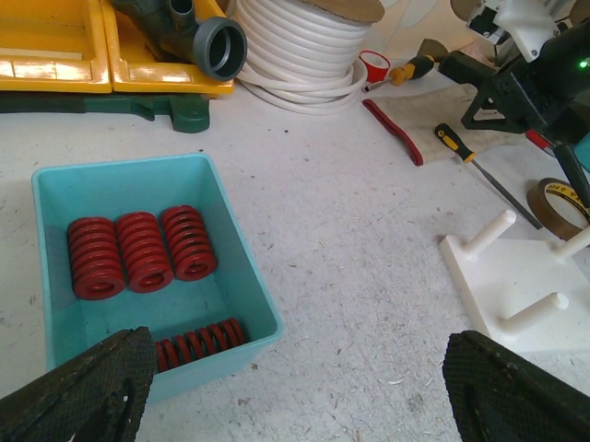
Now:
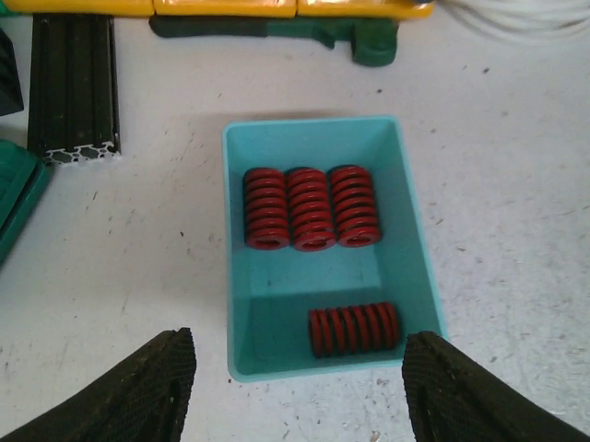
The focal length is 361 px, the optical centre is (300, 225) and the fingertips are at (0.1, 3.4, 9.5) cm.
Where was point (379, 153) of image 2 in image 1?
[202, 189]
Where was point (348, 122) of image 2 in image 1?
[165, 161]
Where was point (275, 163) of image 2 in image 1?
[101, 212]
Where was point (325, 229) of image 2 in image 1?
[161, 262]
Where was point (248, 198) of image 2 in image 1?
[73, 247]
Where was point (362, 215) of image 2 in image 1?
[195, 243]
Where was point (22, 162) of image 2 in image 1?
out of view
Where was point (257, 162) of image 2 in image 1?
[81, 213]
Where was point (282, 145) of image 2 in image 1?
[105, 190]
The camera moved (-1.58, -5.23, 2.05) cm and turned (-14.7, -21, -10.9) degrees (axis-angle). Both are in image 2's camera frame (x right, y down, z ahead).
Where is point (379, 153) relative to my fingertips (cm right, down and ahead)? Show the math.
Match in image 1: (202, 189)
Lens distortion: small
Without the rotation = (202, 189) rotated by (14.7, 21, 10.9) degrees = (353, 87)
Disparity in y = 87 - 153 = -66 px
Pixels from centre = 87 - 225 = -138 px
Depth = (focal length · move down - pixels from centre · move ahead) / disparity = (361 · (-5.23) - (-138) · 2.05) / (-66) = (-1888.03 - (-282.9)) / (-66) = -1605.13 / (-66) = 24.3 cm
Right of the camera = (x - centre x) · depth / focal length = (379 - 300) · 24.3 / 361 = 5.3 cm
Down from the camera = (y - centre y) · depth / focal length = (153 - 225) · 24.3 / 361 = -4.8 cm
From the fingertips = (right, down, depth) - fingertips = (5.3, -4.8, 24.3) - (0.1, 3.4, 9.5) = (5.2, -8.2, 14.8) cm
Between the fingers? no
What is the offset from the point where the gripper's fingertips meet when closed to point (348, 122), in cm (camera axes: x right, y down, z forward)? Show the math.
Match in image 1: (165, 161)
Lens distortion: small
Without the rotation = (165, 161) rotated by (14.7, 21, 10.9) degrees = (321, 52)
Disparity in y = 52 - 122 = -70 px
Pixels from centre = 52 - 225 = -173 px
Depth = (focal length · move down - pixels from centre · move ahead) / disparity = (361 · (-5.23) - (-173) · 2.05) / (-70) = (-1888.03 - (-354.65)) / (-70) = -1533.38 / (-70) = 21.9 cm
Right of the camera = (x - centre x) · depth / focal length = (348 - 300) · 21.9 / 361 = 2.9 cm
Down from the camera = (y - centre y) · depth / focal length = (122 - 225) · 21.9 / 361 = -6.2 cm
From the fingertips = (right, down, depth) - fingertips = (2.9, -6.2, 21.9) - (0.1, 3.4, 9.5) = (2.8, -9.6, 12.4) cm
Between the fingers? no
